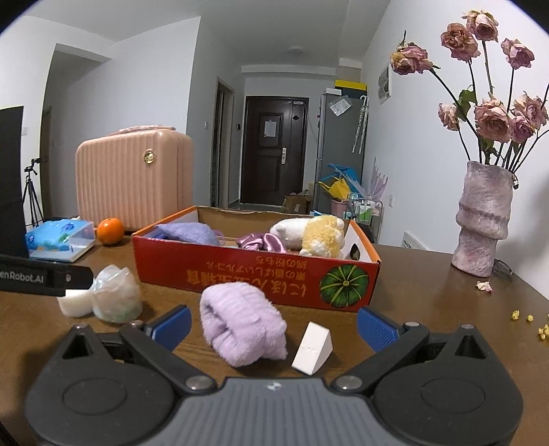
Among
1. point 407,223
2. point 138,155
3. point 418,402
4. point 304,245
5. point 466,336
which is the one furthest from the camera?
point 407,223

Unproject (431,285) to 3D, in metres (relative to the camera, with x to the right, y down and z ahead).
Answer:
(0.272, 0.067, 0.383)

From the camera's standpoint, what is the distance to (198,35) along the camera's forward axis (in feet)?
6.797

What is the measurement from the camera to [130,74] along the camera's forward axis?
7.308ft

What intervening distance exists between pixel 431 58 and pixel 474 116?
0.559m

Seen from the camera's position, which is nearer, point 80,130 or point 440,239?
point 440,239

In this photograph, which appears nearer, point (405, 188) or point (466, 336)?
point (466, 336)

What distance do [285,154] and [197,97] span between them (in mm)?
2295

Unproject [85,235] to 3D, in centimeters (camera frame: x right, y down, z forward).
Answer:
(-38.0, -2.3, 40.7)

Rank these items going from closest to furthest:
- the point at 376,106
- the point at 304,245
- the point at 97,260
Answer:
1. the point at 304,245
2. the point at 97,260
3. the point at 376,106

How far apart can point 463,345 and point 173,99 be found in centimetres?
306.3

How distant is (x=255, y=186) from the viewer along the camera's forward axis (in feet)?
15.712

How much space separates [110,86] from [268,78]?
9.214 ft

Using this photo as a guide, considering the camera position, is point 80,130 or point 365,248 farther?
point 80,130

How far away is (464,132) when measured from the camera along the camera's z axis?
0.734 metres

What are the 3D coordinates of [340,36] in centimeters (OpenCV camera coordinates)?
(83.3, -269.4, 234.4)

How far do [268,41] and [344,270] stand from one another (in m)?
3.847

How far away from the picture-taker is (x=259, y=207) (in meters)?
4.669

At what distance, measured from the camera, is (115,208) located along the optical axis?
0.500 meters

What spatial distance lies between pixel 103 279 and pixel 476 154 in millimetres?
1085

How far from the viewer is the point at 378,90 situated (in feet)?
6.356

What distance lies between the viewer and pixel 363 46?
2.309m

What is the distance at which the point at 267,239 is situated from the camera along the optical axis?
1.235 ft
